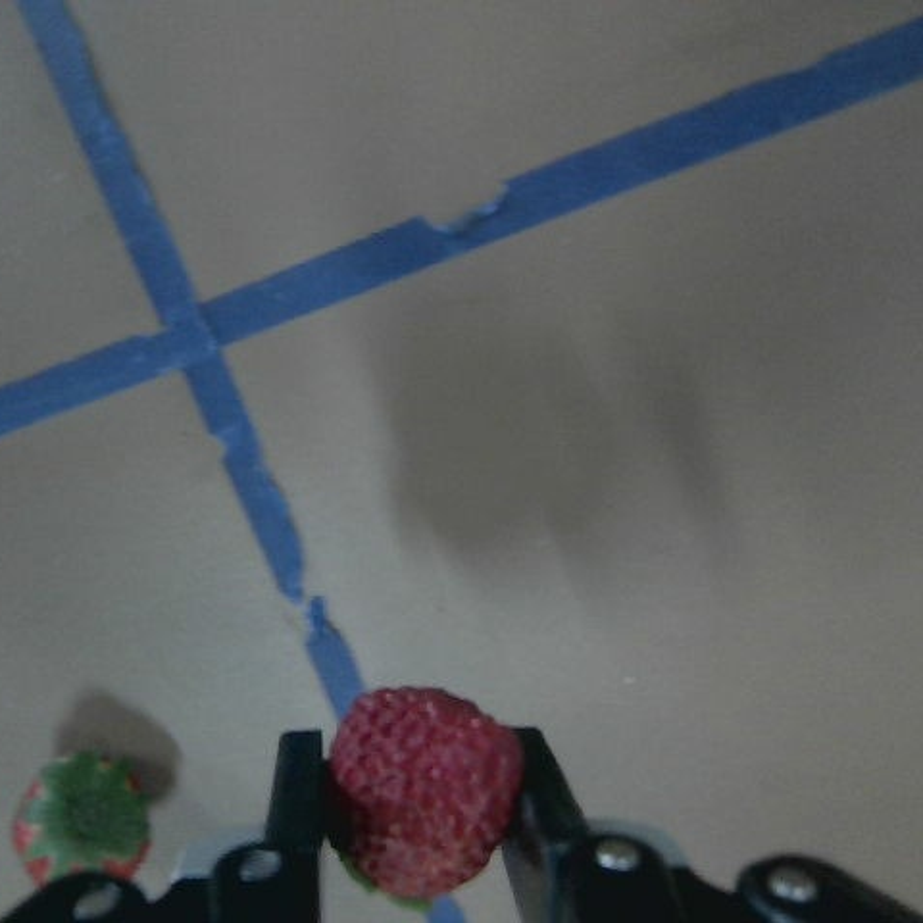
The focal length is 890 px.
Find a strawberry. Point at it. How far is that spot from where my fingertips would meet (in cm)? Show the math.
Where the fingertips would meet: pixel (410, 785), depth ≈ 16.0 cm
Strawberry: pixel (427, 770), depth ≈ 13.3 cm
Ahead = object depth - fingertip depth = 13.3 - 16.0 = -2.7 cm
Right of the fingertips ≈ 0.0 cm
Down from the fingertips ≈ -1.2 cm
Straight-line distance = sqrt(ahead^2 + right^2 + down^2) = sqrt((-2.7)^2 + 0.0^2 + (-1.2)^2) = 3.0 cm
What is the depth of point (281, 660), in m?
0.209
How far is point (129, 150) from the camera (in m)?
0.179
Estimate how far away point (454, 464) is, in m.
0.189
